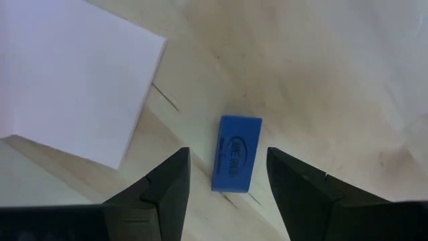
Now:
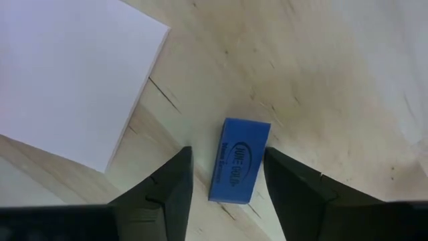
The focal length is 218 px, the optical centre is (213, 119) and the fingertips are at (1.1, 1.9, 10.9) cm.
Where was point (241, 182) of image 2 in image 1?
[239, 172]
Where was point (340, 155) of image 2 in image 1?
[330, 145]
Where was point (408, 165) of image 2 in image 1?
[396, 150]
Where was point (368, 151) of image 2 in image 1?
[356, 140]
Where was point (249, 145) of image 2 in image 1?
[244, 139]
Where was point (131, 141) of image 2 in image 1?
[140, 140]
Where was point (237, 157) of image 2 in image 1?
[234, 150]
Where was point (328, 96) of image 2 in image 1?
[313, 92]
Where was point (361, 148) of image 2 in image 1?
[349, 138]
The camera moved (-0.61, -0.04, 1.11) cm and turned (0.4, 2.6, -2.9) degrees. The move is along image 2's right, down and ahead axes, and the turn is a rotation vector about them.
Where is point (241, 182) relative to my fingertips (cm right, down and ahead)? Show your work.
Same point in image 1: (239, 172)
Lens distortion: small
Without the rotation = (239, 172) rotated by (-0.4, -2.6, 2.9) degrees = (226, 174)
Shift in x = 226 − 241 = -15 px
Pixels from centre = 226 − 213 = 13 px
Depth = (focal length × move right − pixels from centre × move ahead) / shift = (218 × (-0.61) − 13 × 1.11) / (-15) = (-132.98 − 14.43) / (-15) = -147.41 / (-15) = 9.8 cm
Right of the camera = (x − centre x) × depth / focal length = (241 − 213) × 9.8 / 218 = 1.3 cm
Down from the camera = (y − centre y) × depth / focal length = (182 − 119) × 9.8 / 218 = 2.8 cm
From the fingertips = (right, down, depth) − fingertips = (1.3, 2.8, 9.8) − (1.1, 1.9, 10.9) = (0.2, 0.9, -1.1) cm
Between the fingers? yes
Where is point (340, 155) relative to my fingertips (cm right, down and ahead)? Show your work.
Same point in image 1: (330, 145)
Lens distortion: small
Without the rotation = (330, 145) rotated by (-0.4, -2.6, 2.9) degrees = (316, 151)
Shift in x = 316 − 340 = -24 px
Pixels from centre = 316 − 213 = 103 px
Depth = (focal length × move right − pixels from centre × move ahead) / shift = (218 × (-0.61) − 103 × 1.11) / (-24) = (-132.98 − 114.33) / (-24) = -247.31 / (-24) = 10.3 cm
Right of the camera = (x − centre x) × depth / focal length = (340 − 213) × 10.3 / 218 = 6.0 cm
Down from the camera = (y − centre y) × depth / focal length = (155 − 119) × 10.3 / 218 = 1.7 cm
From the fingertips = (right, down, depth) − fingertips = (6.0, 1.7, 10.3) − (1.1, 1.9, 10.9) = (4.9, -0.2, -0.6) cm
Between the fingers? no
